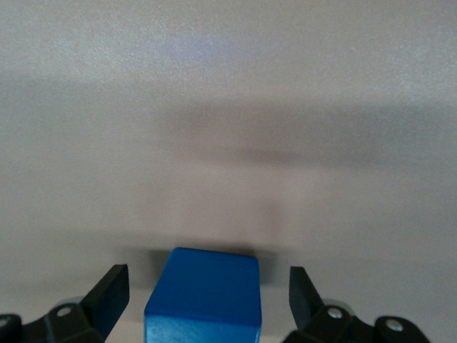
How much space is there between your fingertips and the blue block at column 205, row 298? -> 0.04 m
